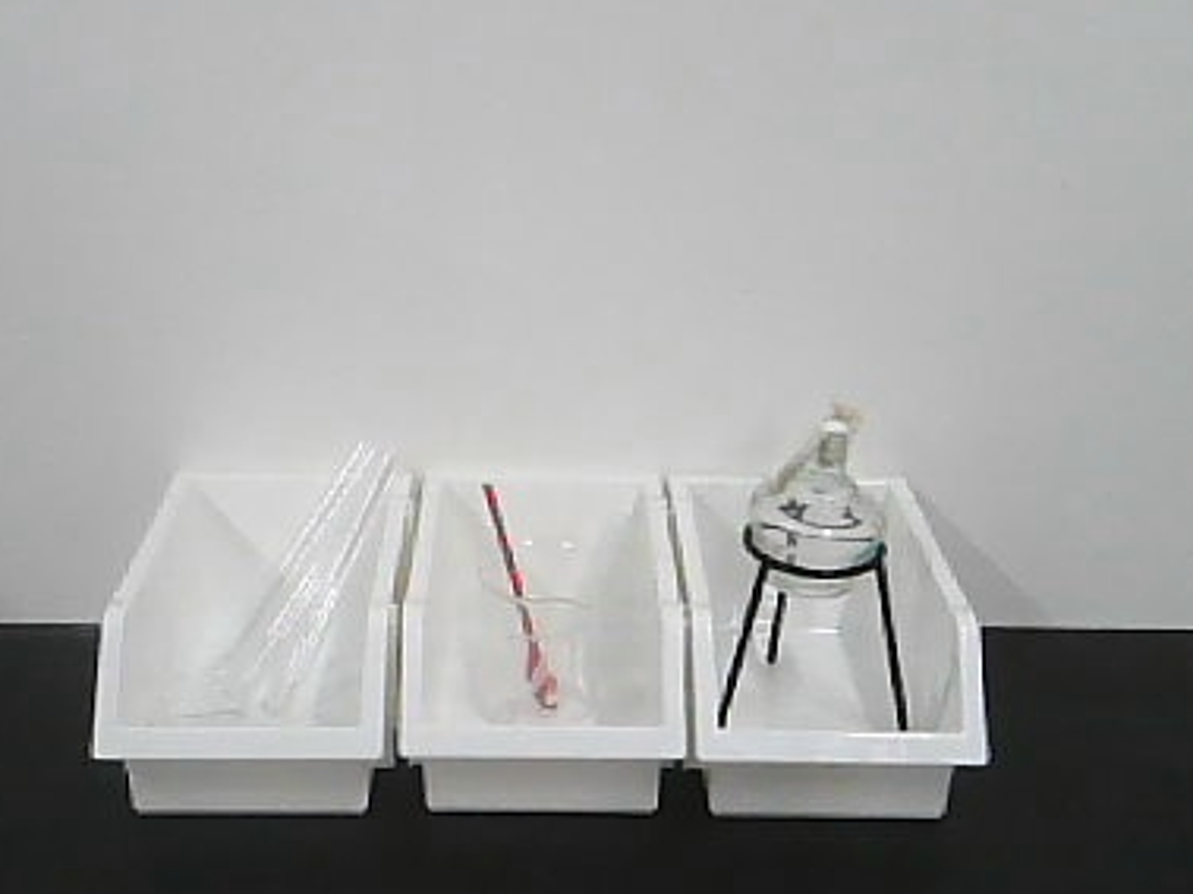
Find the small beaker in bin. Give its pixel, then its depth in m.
(508, 690), 0.967 m
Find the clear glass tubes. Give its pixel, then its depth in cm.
(316, 590), 99.6 cm
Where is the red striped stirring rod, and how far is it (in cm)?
(546, 684), 95.9 cm
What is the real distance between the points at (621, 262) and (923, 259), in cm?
18.4
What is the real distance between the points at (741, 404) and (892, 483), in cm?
11.2
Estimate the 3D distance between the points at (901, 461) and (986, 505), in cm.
6.9
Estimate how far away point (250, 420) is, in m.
0.995
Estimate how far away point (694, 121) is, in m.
0.918
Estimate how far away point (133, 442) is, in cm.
100.1
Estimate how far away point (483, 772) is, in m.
0.844
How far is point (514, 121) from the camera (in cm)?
92.0
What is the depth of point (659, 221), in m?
0.939
